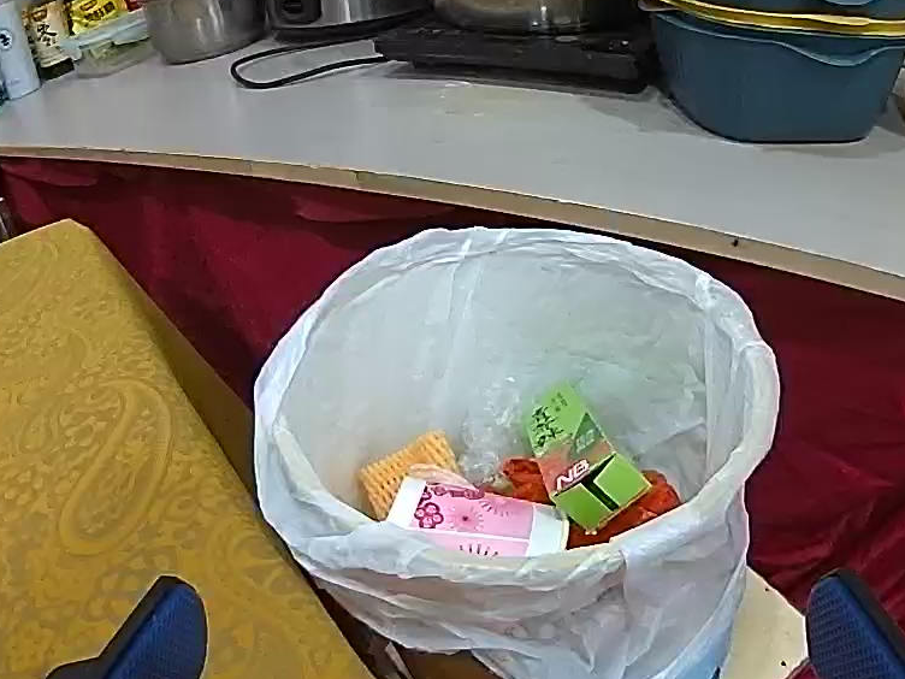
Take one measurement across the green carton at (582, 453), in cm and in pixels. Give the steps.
True span ≈ 3.8 cm
Edge pixels: (545, 484), (604, 436)
Apparent span = √((604 - 545)² + (484 - 436)²) = 76 px
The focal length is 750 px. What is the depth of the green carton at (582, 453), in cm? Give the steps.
Distance = focal length · true span / apparent span = 750 · 3.8 / 76 = 37.5 cm
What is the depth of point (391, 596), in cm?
29.4
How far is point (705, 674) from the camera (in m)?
0.330
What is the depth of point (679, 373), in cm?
44.5
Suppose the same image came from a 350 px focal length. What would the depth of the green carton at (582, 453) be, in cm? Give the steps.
Distance = focal length · true span / apparent span = 350 · 3.8 / 76 = 17.5 cm
